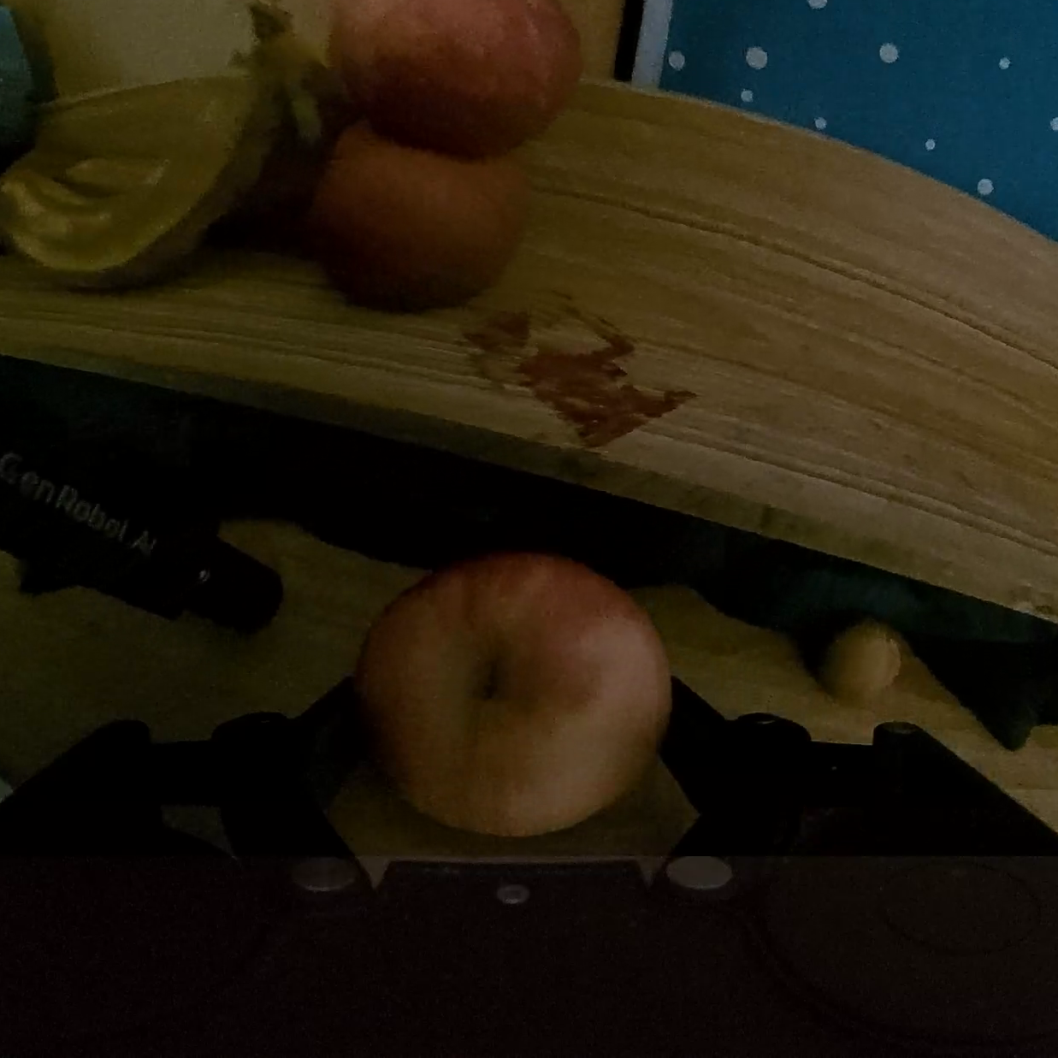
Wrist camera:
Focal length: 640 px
Prompt: To grasp the red apple @ (x=512, y=695), what opening width is needed? Write numbers in words.
Response: six centimetres

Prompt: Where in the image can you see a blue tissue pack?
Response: blue tissue pack not found

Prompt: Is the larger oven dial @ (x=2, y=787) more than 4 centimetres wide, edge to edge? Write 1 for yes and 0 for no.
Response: not visible

Prompt: Where in the image can you see the reddish-brown stain?
Response: (x=582, y=373)

